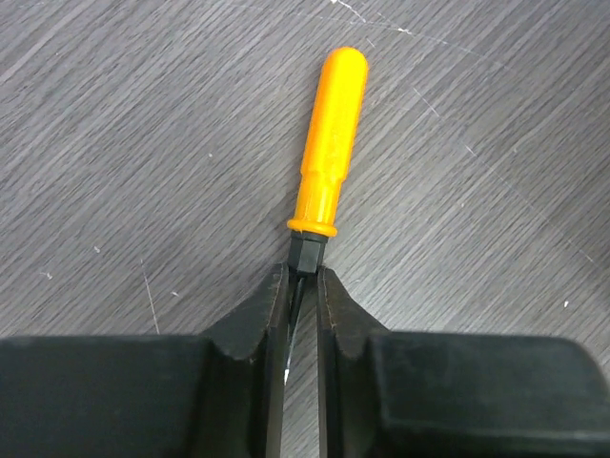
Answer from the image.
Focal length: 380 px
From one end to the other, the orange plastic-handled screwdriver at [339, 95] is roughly 0.07 m.
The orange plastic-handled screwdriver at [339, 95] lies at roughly 0.14 m from the camera.
